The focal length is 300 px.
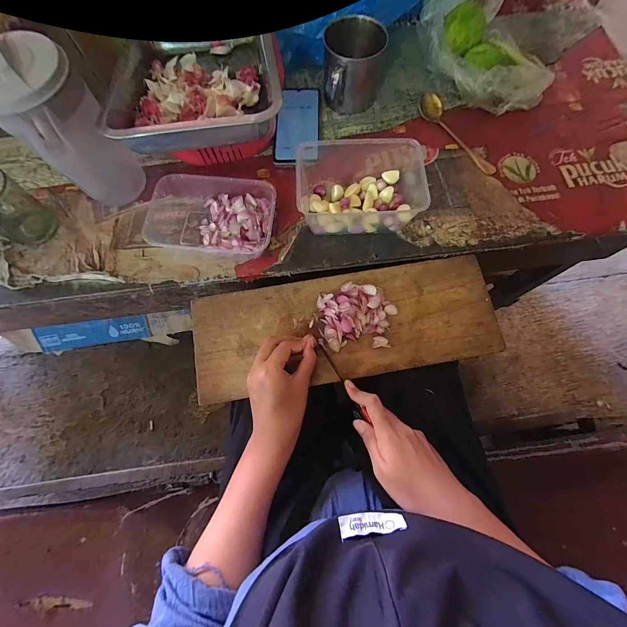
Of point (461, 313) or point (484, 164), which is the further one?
point (484, 164)

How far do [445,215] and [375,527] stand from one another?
0.422m

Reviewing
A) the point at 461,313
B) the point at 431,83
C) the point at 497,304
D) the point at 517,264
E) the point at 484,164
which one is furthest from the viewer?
the point at 497,304

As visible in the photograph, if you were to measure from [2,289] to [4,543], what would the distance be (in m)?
0.478

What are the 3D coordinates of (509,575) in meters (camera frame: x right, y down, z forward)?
(0.127, 0.170, 0.193)

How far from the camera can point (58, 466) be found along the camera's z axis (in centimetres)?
95.8

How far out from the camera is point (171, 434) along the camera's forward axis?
1007mm

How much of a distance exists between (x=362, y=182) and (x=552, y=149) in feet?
1.090

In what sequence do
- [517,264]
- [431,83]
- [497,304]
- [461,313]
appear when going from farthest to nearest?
1. [497,304]
2. [517,264]
3. [431,83]
4. [461,313]

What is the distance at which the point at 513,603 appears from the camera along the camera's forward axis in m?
0.178

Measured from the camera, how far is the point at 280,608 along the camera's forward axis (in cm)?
16.7

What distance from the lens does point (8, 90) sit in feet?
0.999

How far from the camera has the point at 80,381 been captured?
41.92 inches

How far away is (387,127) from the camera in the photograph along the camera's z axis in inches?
20.37

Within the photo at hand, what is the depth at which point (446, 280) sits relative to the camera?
435 mm

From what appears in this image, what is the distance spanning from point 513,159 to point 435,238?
20.1 cm

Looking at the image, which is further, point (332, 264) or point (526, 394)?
point (526, 394)

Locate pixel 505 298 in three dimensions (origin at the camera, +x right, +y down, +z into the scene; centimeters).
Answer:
(58.7, -4.5, 91.1)

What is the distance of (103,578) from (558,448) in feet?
2.749

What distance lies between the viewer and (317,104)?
51.7cm

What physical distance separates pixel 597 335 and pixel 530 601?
1.231 meters

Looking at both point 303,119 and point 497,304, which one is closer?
point 303,119

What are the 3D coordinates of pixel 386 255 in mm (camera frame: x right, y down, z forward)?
(109, -87, 446)
